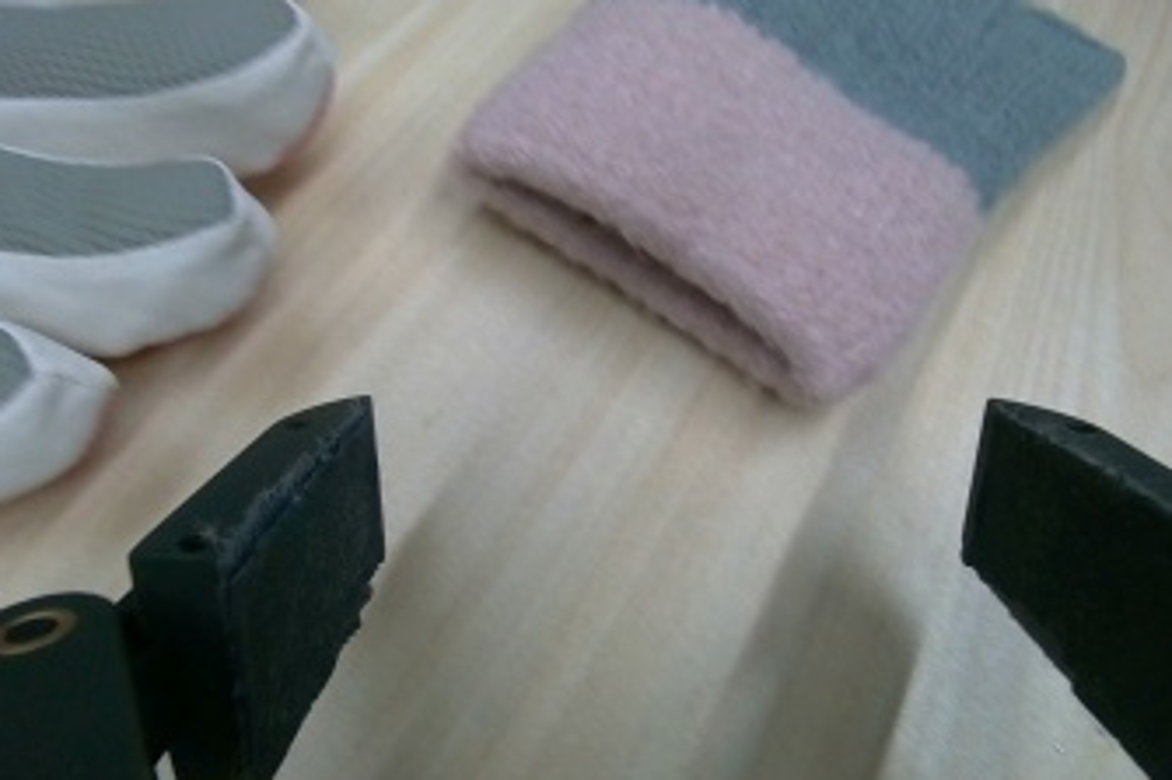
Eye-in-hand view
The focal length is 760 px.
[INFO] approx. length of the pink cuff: 0.077 metres
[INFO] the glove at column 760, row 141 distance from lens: 0.129 metres
